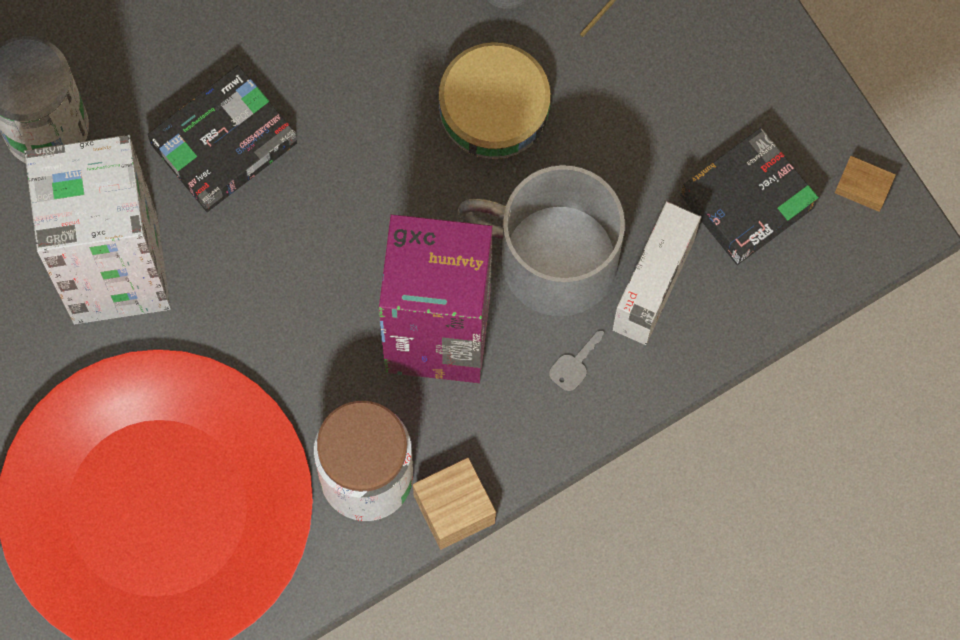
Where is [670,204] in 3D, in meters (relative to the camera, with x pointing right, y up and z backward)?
(0.141, 0.086, -2.238)

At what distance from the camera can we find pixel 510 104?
229.4cm

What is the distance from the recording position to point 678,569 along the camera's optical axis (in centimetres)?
304.6

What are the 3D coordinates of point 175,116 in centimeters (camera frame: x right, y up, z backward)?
(-23.2, 15.5, -229.6)

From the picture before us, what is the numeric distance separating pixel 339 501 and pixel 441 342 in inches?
5.57

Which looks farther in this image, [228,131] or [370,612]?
[370,612]

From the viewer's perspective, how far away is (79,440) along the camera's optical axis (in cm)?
225.5

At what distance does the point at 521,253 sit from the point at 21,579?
1.470 feet

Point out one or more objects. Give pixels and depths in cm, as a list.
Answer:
- box (656,273): 222.5 cm
- jar (364,460): 214.1 cm

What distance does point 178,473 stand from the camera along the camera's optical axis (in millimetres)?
2253

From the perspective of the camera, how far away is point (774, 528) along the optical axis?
3.057 meters

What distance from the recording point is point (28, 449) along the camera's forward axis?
224.2 cm

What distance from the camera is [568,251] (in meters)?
2.297

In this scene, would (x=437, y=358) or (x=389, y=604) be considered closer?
(x=437, y=358)

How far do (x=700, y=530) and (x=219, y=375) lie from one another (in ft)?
3.016

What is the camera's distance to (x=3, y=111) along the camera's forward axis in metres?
2.200

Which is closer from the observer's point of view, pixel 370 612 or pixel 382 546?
pixel 382 546

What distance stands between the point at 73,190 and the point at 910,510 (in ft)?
4.060
